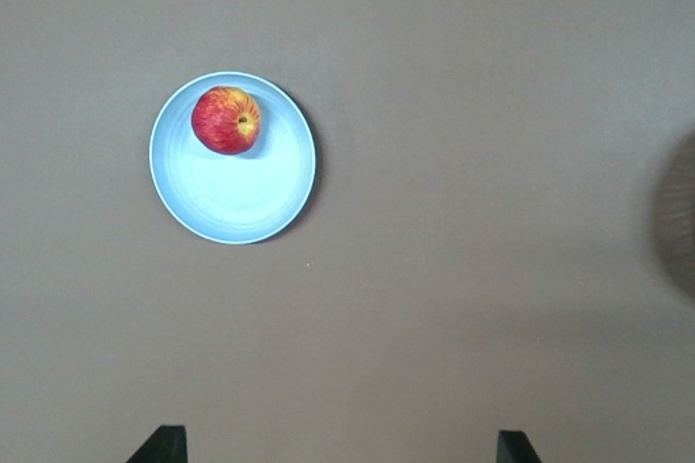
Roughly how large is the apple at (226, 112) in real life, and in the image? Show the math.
True size ≈ 7.1 cm
Edge pixels: (226, 87), (226, 154)
Size in pixels = 154 - 87 = 67 px
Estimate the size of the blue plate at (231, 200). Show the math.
True size ≈ 19.9 cm
Edge pixels: (232, 72), (232, 243)
Size in pixels = 243 - 72 = 171 px
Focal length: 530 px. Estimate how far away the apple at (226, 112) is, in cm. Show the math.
Distance = focal length · true size / size in pixels = 530 · 7.1 / 67 = 56.2 cm
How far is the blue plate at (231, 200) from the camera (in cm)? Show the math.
Distance = focal length · true size / size in pixels = 530 · 19.9 / 171 = 61.7 cm
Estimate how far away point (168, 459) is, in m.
0.14
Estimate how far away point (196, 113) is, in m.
0.57
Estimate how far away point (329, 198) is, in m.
0.64
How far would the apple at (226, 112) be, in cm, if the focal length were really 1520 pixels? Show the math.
Distance = focal length · true size / size in pixels = 1520 · 7.1 / 67 = 161.1 cm
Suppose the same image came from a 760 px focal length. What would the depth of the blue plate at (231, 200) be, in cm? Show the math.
Distance = focal length · true size / size in pixels = 760 · 19.9 / 171 = 88.4 cm
